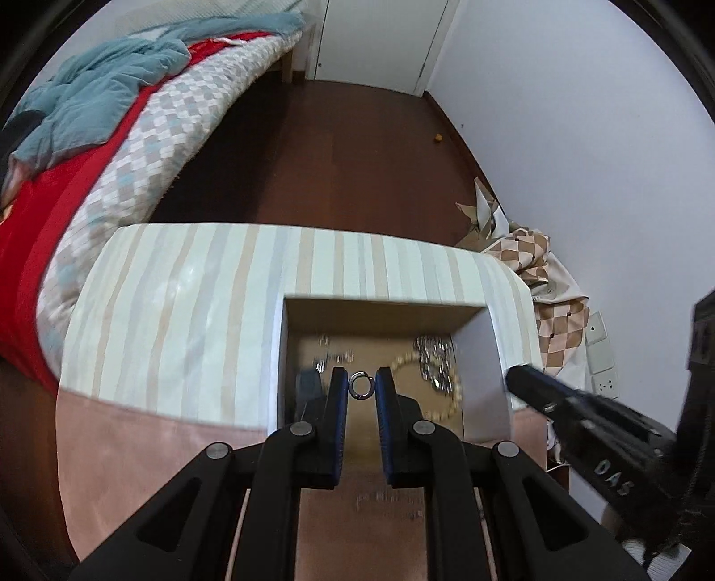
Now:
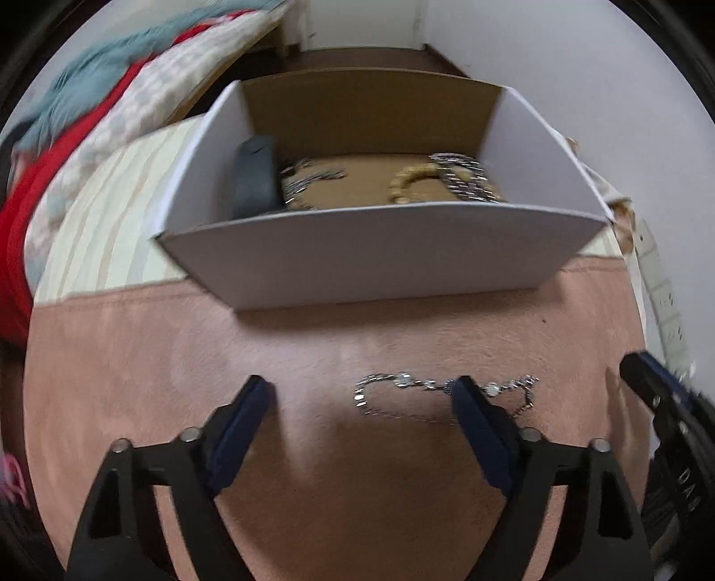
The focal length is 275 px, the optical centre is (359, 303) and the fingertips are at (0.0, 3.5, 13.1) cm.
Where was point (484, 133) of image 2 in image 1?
[460, 327]
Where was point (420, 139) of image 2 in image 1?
[412, 325]
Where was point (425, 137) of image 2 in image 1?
[415, 324]
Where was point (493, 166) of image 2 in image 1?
[460, 352]
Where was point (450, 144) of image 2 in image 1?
[434, 327]
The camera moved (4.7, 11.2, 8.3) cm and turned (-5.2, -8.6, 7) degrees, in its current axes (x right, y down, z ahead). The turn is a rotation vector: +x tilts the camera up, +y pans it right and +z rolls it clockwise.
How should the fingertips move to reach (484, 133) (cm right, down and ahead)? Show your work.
Match in image 1: (460, 327)
Lens distortion: too large to triangulate
Estimated depth ≈ 15.9 cm
Right of the camera ≈ 9.2 cm
Down from the camera ≈ -12.5 cm
From the fingertips = (right, down, depth) - fingertips = (9.2, -12.5, 15.9) - (0.0, 3.5, 13.1) = (9.2, -16.0, 2.8) cm
Between the fingers? no
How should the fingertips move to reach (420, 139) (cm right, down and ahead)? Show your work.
Match in image 1: (412, 325)
Lens distortion: too large to triangulate
Estimated depth ≈ 16.8 cm
Right of the camera ≈ 4.4 cm
Down from the camera ≈ -11.7 cm
From the fingertips = (right, down, depth) - fingertips = (4.4, -11.7, 16.8) - (0.0, 3.5, 13.1) = (4.4, -15.2, 3.7) cm
Between the fingers? no
